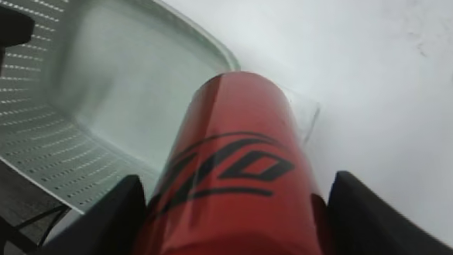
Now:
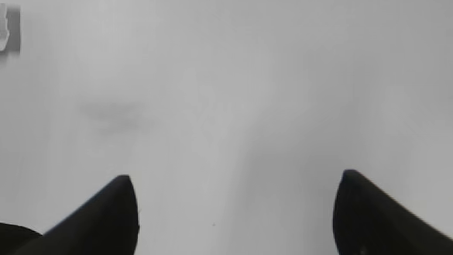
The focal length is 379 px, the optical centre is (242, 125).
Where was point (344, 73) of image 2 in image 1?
out of view
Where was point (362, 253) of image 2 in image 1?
on the gripper
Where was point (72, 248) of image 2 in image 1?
on the gripper
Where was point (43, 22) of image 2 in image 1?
[338, 120]
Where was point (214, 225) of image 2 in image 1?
out of view
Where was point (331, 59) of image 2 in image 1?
out of view
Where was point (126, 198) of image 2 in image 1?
on the gripper
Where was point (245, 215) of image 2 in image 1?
out of view
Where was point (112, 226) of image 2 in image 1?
on the gripper
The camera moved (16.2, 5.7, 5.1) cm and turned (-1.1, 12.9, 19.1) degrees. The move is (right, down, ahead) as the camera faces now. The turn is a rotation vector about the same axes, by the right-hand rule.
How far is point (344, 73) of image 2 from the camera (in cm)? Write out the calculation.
Match in image 1: out of view, so can't triangulate
Depth by eye ≈ 32.9 cm
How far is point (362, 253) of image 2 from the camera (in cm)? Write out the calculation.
Match in image 1: it moves with the camera, so can't triangulate
Depth by eye ≈ 10.2 cm
